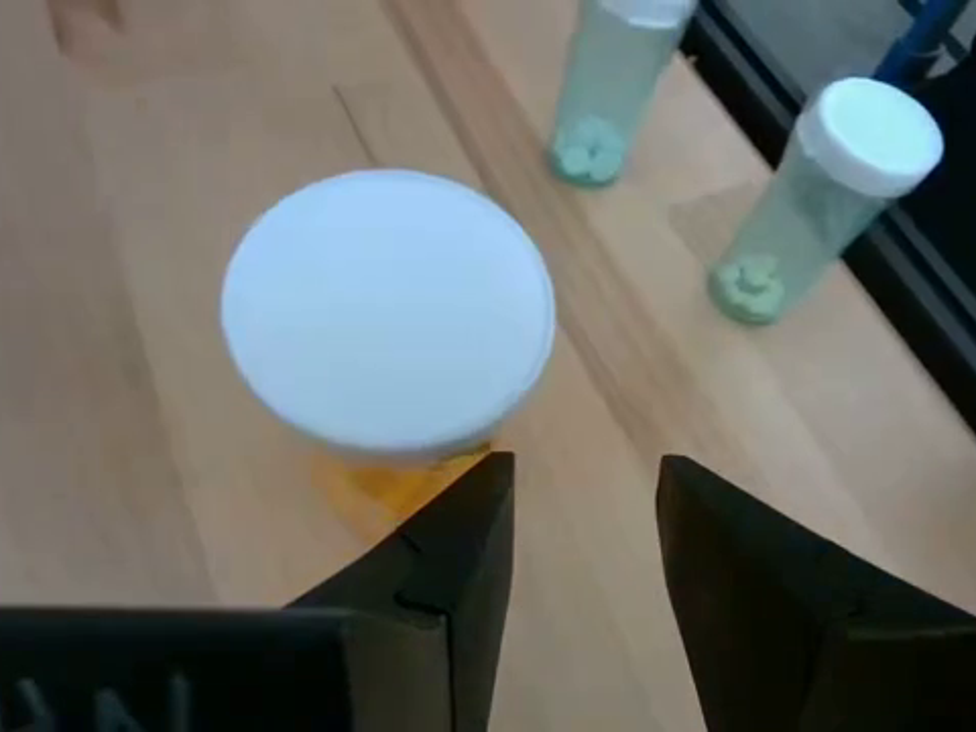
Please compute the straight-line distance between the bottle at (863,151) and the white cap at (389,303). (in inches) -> about 3.9 in
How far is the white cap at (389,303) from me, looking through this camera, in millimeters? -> about 91 mm
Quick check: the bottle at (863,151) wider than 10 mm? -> yep
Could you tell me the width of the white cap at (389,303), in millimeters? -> about 45 mm
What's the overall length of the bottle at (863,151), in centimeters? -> about 6.6 cm
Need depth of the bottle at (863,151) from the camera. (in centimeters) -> about 12.9 cm
